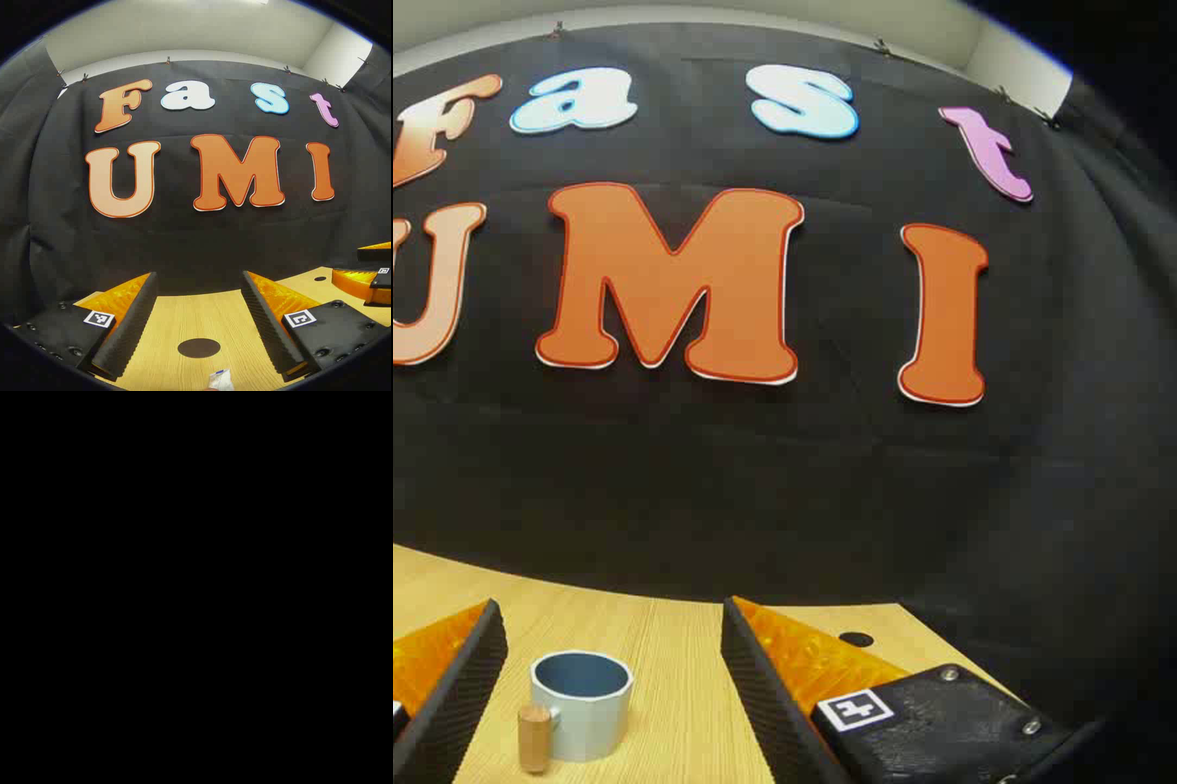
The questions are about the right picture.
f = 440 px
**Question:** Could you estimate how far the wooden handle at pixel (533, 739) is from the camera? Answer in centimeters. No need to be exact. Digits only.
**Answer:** 14

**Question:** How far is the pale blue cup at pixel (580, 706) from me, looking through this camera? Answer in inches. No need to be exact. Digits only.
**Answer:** 7

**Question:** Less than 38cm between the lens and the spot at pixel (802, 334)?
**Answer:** no

